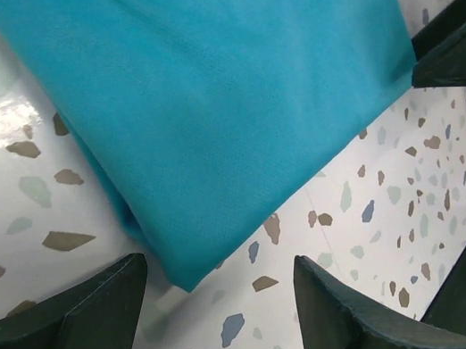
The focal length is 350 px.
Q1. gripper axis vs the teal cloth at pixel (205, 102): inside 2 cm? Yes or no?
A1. No.

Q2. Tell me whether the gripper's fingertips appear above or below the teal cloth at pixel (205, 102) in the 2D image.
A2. Below.

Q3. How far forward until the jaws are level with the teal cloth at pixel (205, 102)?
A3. 5.1 cm.

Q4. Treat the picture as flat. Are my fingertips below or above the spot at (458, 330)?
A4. Above.

